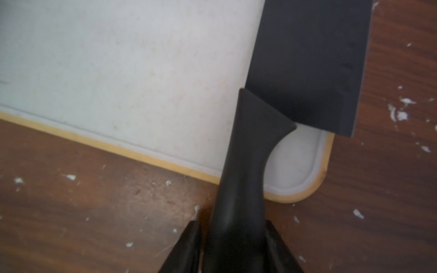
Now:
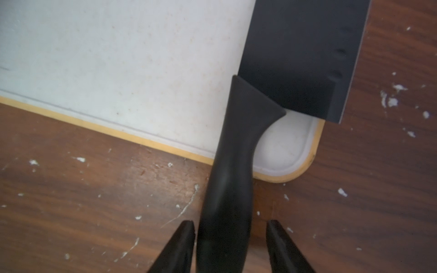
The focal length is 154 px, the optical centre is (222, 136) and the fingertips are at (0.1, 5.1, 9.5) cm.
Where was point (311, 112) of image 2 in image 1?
[322, 125]
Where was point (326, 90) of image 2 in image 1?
[335, 104]
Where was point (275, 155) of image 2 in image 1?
[283, 172]
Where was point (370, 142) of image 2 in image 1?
[383, 158]
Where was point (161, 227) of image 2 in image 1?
[155, 256]
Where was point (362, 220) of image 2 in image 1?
[383, 247]
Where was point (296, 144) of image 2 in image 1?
[305, 160]
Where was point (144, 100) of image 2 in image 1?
[143, 114]
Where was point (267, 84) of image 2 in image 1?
[274, 98]
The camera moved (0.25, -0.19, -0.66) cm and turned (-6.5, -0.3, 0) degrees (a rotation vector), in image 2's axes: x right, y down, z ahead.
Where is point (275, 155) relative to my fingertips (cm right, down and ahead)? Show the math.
Same point in image 1: (283, 172)
Lens distortion: small
Corrected for the turn = (283, 172) rotated by (6.5, 0.3, 0) degrees = (283, 154)
Parallax in x = 283 - 275 = 8 px, too small to triangulate
Depth by eye ≈ 10.6 cm
Right of the camera = (x - centre x) × depth / focal length = (275 - 222) × 10.6 / 154 = 3.6 cm
Down from the camera = (y - centre y) × depth / focal length = (155 - 136) × 10.6 / 154 = 1.3 cm
Offset = (right, down, depth) - fingertips = (3.6, 1.3, 10.6) - (0.1, 5.1, 9.5) = (3.5, -3.8, 1.1) cm
Between the fingers? no
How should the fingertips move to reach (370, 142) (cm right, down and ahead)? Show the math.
Same point in image 1: (383, 158)
Lens distortion: small
Corrected for the turn = (383, 158) rotated by (6.5, 0.3, 0) degrees = (383, 140)
Parallax in x = 383 - 370 = 13 px
Pixels from centre = 383 - 222 = 161 px
Depth = (focal length × move right - pixels from centre × move ahead) / parallax = (154 × 0.25 - 161 × (-0.66)) / 13 = (38.5 - (-106.26)) / 13 = 144.76 / 13 = 11.1 cm
Right of the camera = (x - centre x) × depth / focal length = (370 - 222) × 11.1 / 154 = 10.7 cm
Down from the camera = (y - centre y) × depth / focal length = (142 - 136) × 11.1 / 154 = 0.4 cm
Offset = (right, down, depth) - fingertips = (10.7, 0.4, 11.1) - (0.1, 5.1, 9.5) = (10.6, -4.7, 1.6) cm
Between the fingers? no
